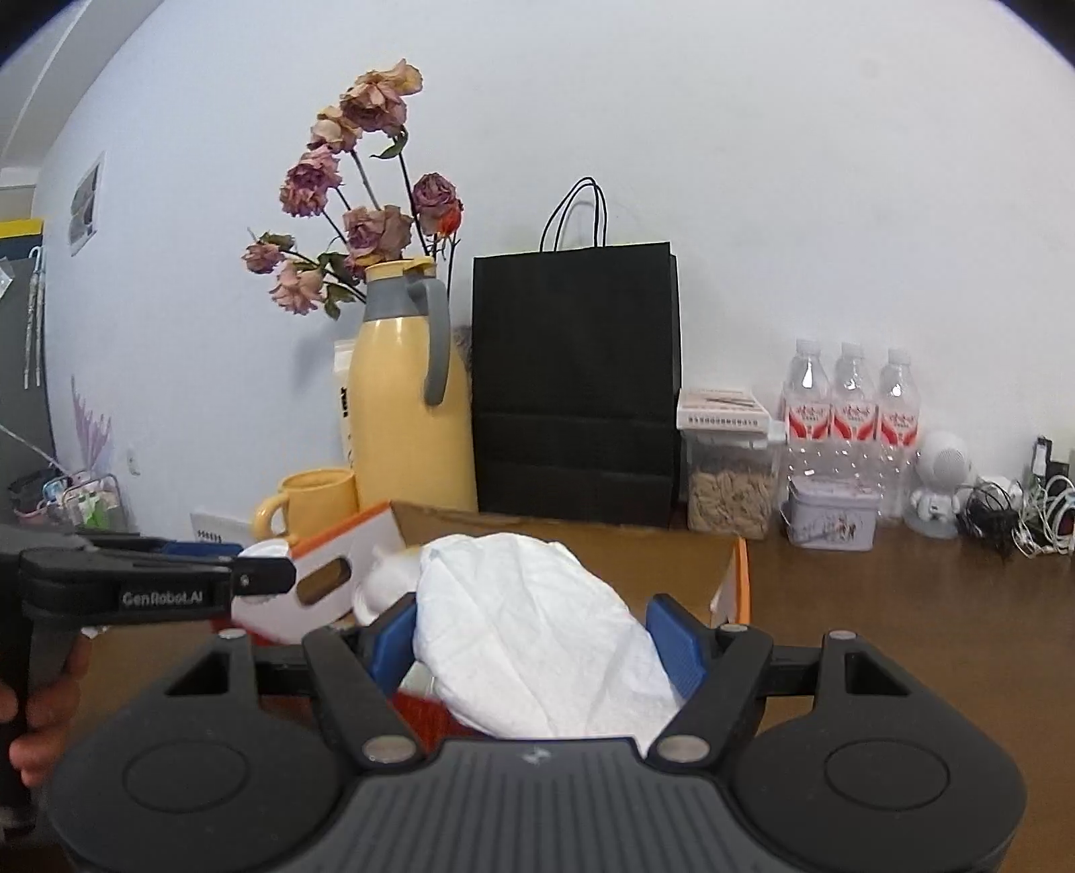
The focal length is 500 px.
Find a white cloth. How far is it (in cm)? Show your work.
Location: (531, 650)
Endpoints: (417, 625), (656, 652)
Size in pixels = sqrt((656 - 417)**2 + (652 - 625)**2) = 241 px
Physical size ~ 6.2 cm
Depth = focal length * physical size / size in pixels = 500 * 6.2 / 241 = 12.9 cm
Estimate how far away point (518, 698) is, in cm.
11.0
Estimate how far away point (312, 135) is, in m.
0.461
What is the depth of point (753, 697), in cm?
7.1
